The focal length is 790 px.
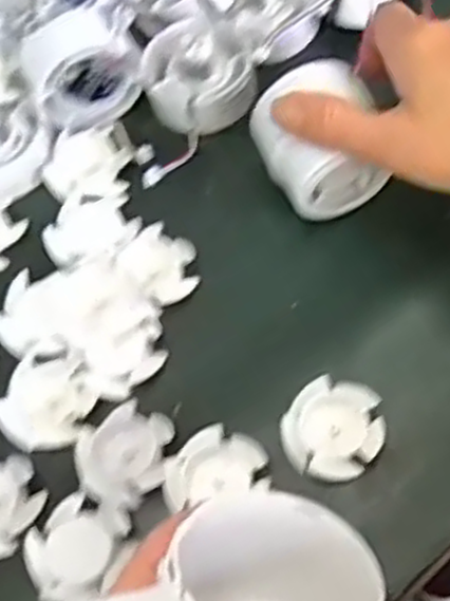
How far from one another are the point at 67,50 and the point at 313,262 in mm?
152

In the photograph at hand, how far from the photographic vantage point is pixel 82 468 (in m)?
0.332

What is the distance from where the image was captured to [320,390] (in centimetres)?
33.0

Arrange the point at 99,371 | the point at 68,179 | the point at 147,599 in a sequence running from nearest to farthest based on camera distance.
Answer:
1. the point at 147,599
2. the point at 99,371
3. the point at 68,179

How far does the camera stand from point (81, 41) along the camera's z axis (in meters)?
0.381

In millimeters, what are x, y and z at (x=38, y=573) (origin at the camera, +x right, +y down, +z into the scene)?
(-73, 108, 315)

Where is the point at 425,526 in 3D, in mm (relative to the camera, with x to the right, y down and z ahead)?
(82, 93, 316)

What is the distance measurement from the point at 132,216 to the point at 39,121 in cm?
6.9

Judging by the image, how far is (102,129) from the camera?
0.405 meters

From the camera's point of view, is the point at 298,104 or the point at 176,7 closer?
the point at 298,104

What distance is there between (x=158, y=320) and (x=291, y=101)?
0.113m

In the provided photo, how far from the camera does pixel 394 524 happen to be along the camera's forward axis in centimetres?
31.9

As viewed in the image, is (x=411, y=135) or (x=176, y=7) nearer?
(x=411, y=135)

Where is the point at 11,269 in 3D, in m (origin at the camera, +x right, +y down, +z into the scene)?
(-0.102, -0.014, 0.392)

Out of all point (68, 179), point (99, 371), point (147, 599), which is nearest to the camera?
point (147, 599)

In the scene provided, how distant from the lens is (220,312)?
14.80 inches

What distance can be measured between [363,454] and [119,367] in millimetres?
113

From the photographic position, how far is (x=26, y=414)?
0.354 meters

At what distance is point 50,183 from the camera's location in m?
0.399

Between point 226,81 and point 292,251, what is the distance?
0.300 ft

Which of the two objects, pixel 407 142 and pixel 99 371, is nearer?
pixel 407 142

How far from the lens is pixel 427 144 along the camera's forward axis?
304 mm

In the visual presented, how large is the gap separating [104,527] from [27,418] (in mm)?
65
